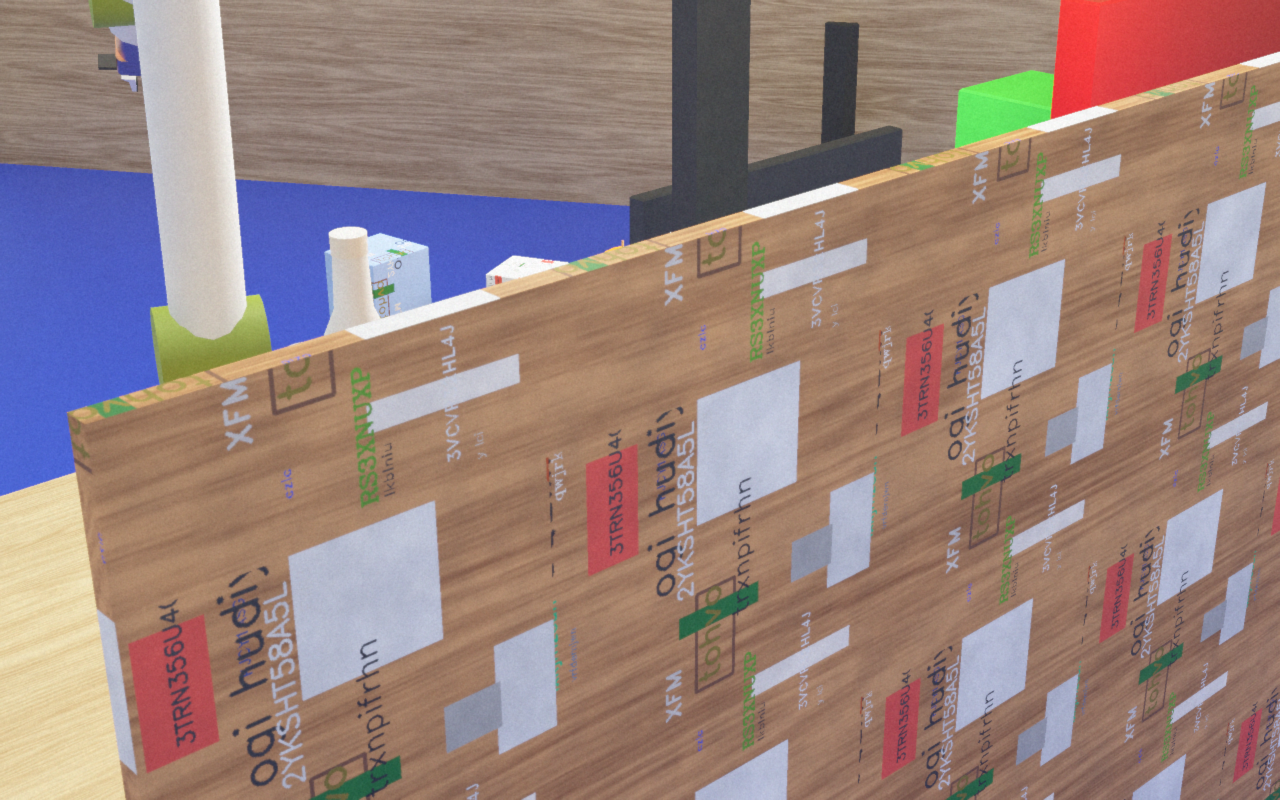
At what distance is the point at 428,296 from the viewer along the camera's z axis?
67.05 inches

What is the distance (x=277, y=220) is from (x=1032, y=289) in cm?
342.0

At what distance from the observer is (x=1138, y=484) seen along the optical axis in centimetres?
161.8

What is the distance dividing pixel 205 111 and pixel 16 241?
10.711 ft

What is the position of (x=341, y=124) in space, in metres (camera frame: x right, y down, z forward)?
(-0.814, -0.751, 4.764)

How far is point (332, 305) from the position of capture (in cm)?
169.3

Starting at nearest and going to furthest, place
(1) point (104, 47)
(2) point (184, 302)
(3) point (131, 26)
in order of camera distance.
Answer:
1. (2) point (184, 302)
2. (3) point (131, 26)
3. (1) point (104, 47)

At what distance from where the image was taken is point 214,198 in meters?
1.430

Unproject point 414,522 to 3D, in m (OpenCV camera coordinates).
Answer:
(-0.132, 0.072, 1.024)

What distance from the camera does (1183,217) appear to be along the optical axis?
1.530 meters

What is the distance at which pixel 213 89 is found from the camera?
139.2 centimetres

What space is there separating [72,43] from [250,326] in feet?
12.184

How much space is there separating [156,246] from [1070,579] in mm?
3258

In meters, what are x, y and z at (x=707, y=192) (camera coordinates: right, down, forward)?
(0.126, -0.387, 3.255)

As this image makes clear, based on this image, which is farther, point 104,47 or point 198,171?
point 104,47

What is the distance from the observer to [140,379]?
3.580 meters

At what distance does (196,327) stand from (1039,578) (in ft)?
2.505

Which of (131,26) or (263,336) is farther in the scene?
(131,26)

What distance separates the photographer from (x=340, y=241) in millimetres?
1382

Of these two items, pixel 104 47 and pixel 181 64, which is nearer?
pixel 181 64

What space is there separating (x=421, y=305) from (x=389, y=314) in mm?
42

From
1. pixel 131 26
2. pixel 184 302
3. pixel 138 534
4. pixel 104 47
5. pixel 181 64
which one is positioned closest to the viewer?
pixel 138 534

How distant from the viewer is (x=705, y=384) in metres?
1.164
